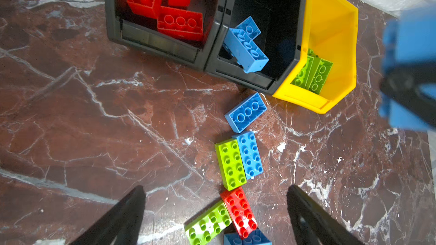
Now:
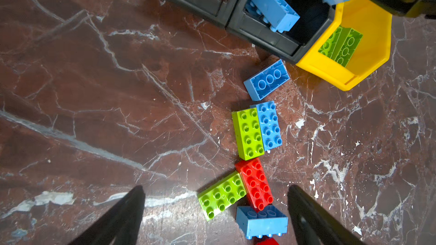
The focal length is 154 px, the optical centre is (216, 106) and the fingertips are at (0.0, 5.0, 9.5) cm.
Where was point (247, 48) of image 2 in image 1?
[226, 82]
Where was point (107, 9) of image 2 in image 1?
[94, 63]
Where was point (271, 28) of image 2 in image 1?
[243, 70]
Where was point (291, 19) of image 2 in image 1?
[260, 63]
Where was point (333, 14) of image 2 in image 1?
[299, 54]
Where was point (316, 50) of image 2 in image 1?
[289, 82]
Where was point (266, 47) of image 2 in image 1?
[242, 83]
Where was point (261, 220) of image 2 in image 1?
out of view
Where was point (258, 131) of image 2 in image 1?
[239, 161]
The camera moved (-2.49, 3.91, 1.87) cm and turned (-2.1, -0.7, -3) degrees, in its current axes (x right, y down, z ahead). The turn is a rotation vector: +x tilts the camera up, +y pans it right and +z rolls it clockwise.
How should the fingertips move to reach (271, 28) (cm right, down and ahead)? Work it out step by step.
In image 1: (243, 70)
Lens distortion: small
With the camera's turn undone = (243, 70) rotated by (2.1, 0.7, 3) degrees = (247, 65)
Shift in y = 65 − 28 = 37 px
Pixels from centre = 65 − 106 = -41 px
Depth = (focal length × move down − pixels from centre × move ahead) ÷ shift = (154 × 3.91 − (-41) × 1.87) ÷ 37 = (602.14 − (-76.67)) ÷ 37 = 678.81 ÷ 37 = 18.3 cm
Right of the camera ≈ 6.6 cm
Down from the camera ≈ -8.8 cm
Offset = (right, down, depth) − fingertips = (6.6, -8.8, 18.3) − (0.0, 5.0, 9.5) = (6.6, -13.8, 8.8) cm
Would closing now pinch that exact spot? no
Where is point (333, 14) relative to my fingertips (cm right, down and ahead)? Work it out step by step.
In image 1: (299, 54)
Lens distortion: small
With the camera's turn undone = (299, 54) rotated by (2.1, 0.7, 3) degrees = (305, 52)
Shift in y = 52 − 14 = 38 px
Pixels from centre = 52 − 106 = -54 px
Depth = (focal length × move down − pixels from centre × move ahead) ÷ shift = (154 × 3.91 − (-54) × 1.87) ÷ 38 = (602.14 − (-100.98)) ÷ 38 = 703.12 ÷ 38 = 18.5 cm
Right of the camera ≈ 14.2 cm
Down from the camera ≈ -10.4 cm
Offset = (right, down, depth) − fingertips = (14.2, -10.4, 18.5) − (0.0, 5.0, 9.5) = (14.2, -15.4, 9.0) cm
Would closing now pinch that exact spot? no
